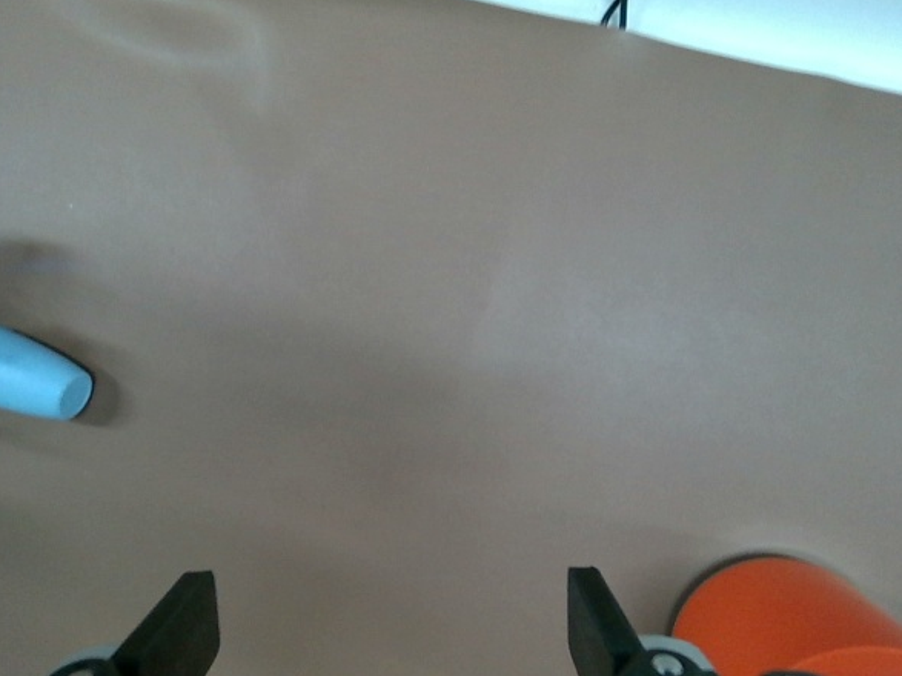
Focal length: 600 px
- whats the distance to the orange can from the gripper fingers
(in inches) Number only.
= 16.0
